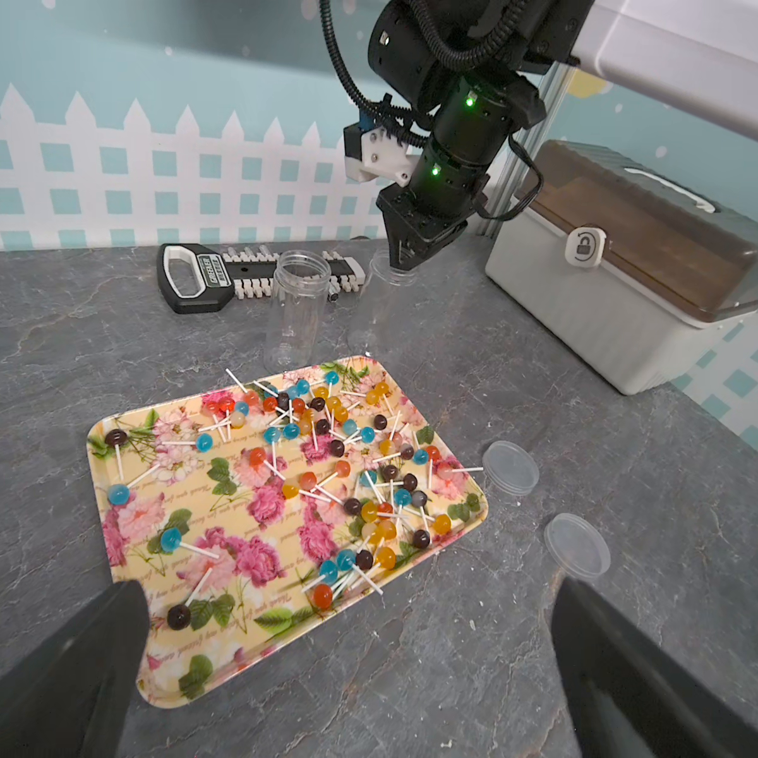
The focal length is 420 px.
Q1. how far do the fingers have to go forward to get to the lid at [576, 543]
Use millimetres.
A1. About 206 millimetres

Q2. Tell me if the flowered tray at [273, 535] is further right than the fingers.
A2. No

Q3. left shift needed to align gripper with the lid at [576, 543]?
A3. No

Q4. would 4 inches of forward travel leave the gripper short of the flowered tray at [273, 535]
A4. Yes

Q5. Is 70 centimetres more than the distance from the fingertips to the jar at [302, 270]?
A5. Yes

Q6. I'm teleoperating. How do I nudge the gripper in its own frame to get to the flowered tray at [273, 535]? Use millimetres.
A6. Left 54 millimetres, down 164 millimetres and forward 172 millimetres

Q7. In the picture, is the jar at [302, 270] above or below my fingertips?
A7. Above

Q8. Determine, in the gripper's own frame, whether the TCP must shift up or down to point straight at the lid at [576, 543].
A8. Down

